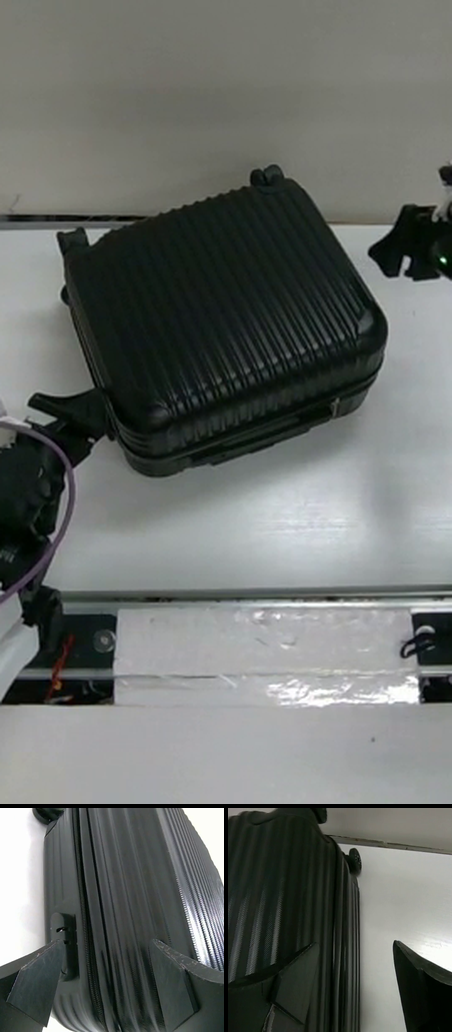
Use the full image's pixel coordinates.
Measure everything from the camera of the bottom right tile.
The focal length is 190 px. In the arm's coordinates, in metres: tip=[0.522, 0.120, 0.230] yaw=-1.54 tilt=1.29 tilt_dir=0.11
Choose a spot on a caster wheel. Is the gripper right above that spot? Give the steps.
Caster wheel: at (354, 860)
Where the gripper would land: (392, 972)
Offset right in the picture ≈ -0.050 m
Offset up in the picture ≈ 0.211 m
Picture right, in the arm's axes = (cos(yaw), sin(yaw)) = (cos(-1.54), sin(-1.54)) = (0.031, -1.000)
Picture up, in the arm's axes = (-sin(yaw), cos(yaw)) = (1.000, 0.031)
Move = offset right × picture right + offset up × picture up = -0.050 × (0.031, -1.000) + 0.211 × (1.000, 0.031) = (0.209, 0.057) m
Target = tip + move = (0.522, 0.120) + (0.209, 0.057) = (0.731, 0.177) m
Distance to move = √(0.209² + 0.057²) = 0.217 m
Lined up (within 0.02 m)? 0.217 ≥ 0.02, so no
